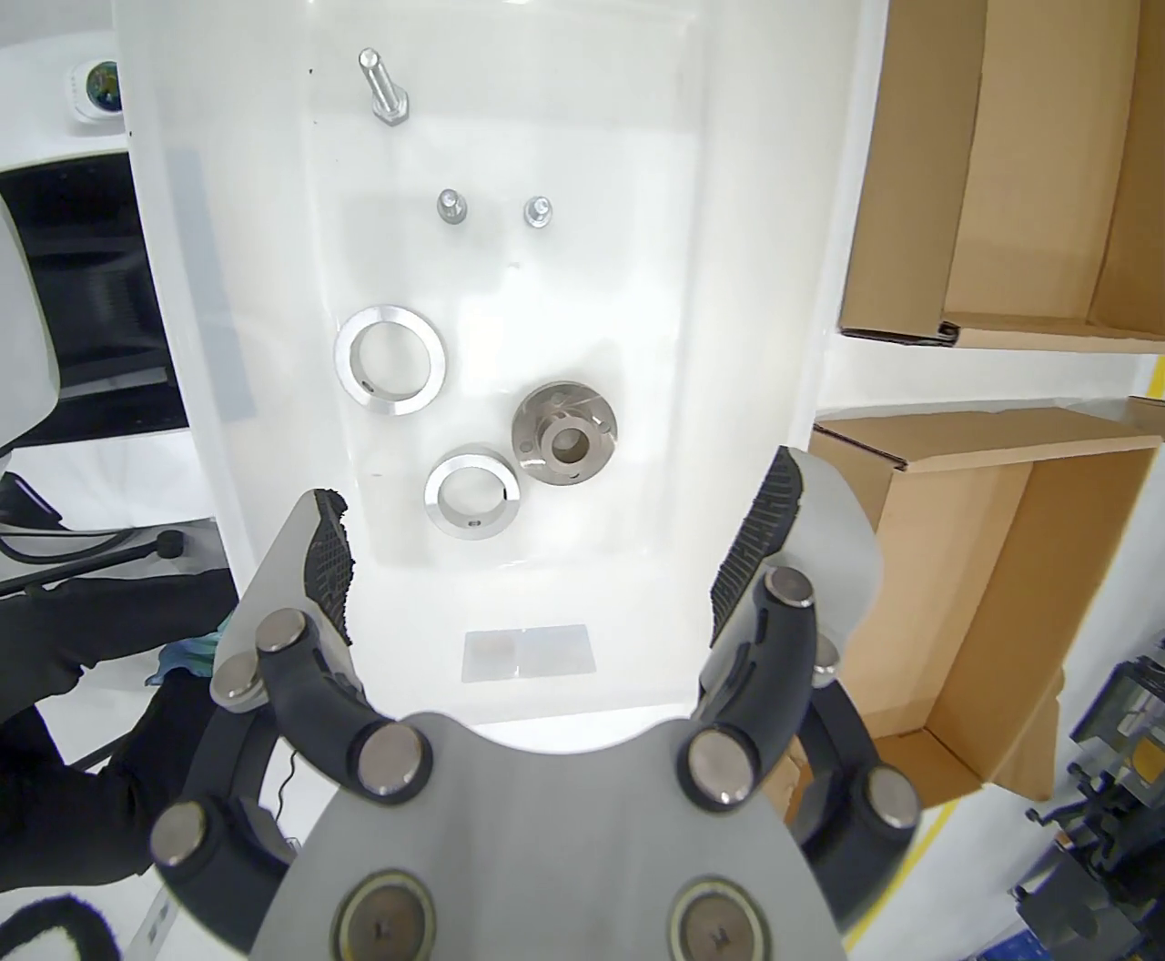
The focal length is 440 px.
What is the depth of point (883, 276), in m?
0.20
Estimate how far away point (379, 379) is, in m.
0.22
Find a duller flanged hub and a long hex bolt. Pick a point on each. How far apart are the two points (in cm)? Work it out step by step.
Duller flanged hub: pixel (529, 437), depth ~ 22.4 cm
Long hex bolt: pixel (380, 87), depth ~ 16.0 cm
Offset in the image plane ~ 14.1 cm
Depth offset = 22.4 - 16.0 = 6.4 cm
Straight-line distance = sqrt(offset in the image plane**2 + depth offset**2) = sqrt(14.1**2 + 6.4**2) = 15.5 cm
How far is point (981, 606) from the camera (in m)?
0.33
